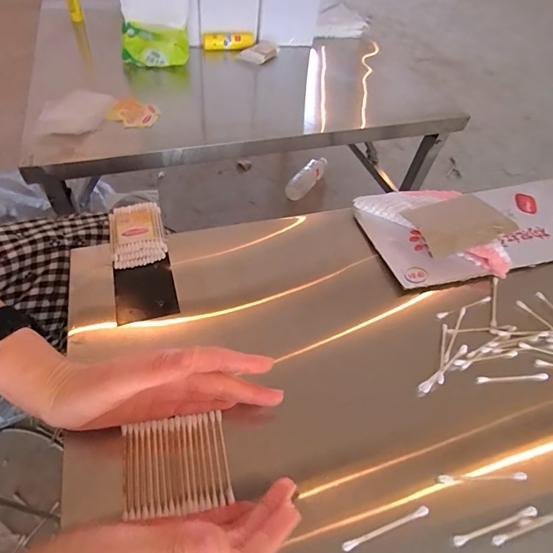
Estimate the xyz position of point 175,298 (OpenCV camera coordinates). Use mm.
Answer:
(-105, 22, 381)

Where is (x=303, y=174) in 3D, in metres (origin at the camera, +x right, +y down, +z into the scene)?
(0.089, -0.348, 1.263)

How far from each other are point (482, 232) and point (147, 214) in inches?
15.34

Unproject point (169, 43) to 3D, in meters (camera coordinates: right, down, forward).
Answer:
(-0.213, -0.464, 0.709)

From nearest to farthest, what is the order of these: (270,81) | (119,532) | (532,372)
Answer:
(119,532), (532,372), (270,81)

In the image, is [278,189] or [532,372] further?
[278,189]

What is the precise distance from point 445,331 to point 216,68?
0.796m

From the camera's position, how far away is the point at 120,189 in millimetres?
1132

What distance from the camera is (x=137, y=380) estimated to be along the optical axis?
0.227 meters

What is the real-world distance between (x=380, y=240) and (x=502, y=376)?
7.43 inches

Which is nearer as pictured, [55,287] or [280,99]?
[55,287]

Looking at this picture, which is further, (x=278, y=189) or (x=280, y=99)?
(x=278, y=189)

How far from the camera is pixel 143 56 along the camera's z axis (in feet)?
2.347

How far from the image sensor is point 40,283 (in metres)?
0.396

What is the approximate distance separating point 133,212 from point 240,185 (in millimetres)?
924

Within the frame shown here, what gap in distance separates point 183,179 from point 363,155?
1.974 ft

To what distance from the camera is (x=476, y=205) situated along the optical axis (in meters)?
0.477

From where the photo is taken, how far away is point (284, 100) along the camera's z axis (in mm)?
867

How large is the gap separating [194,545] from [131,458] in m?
0.116

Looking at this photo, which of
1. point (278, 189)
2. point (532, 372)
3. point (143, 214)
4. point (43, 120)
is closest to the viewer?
point (532, 372)

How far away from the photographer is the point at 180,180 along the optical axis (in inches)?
48.80

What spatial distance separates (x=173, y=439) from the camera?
297 millimetres

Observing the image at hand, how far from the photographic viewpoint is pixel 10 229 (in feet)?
1.319
